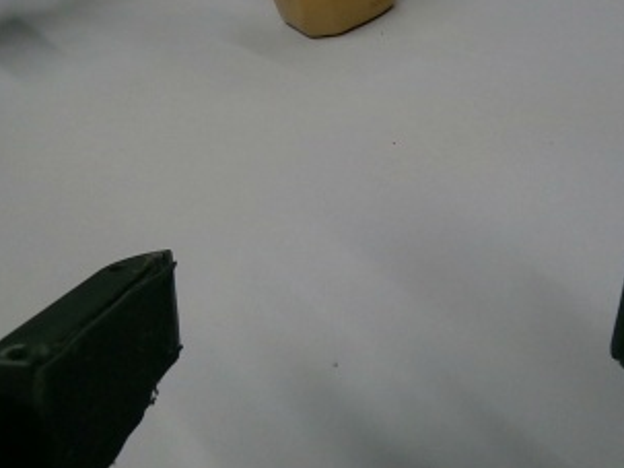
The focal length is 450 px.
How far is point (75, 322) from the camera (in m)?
0.064
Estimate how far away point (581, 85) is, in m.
0.214
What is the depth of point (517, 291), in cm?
15.1
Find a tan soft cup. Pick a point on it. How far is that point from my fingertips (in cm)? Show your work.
Where the fingertips would meet: pixel (384, 256), depth ≈ 11.2 cm
Tan soft cup: pixel (324, 9), depth ≈ 28.0 cm
Ahead = object depth - fingertip depth = 28.0 - 11.2 = 16.8 cm
Right of the fingertips ≈ -2.5 cm
Down from the fingertips ≈ -14.5 cm
Distance = sqrt(ahead^2 + right^2 + down^2) = sqrt(16.8^2 + (-2.5)^2 + (-14.5)^2) = 22.3 cm
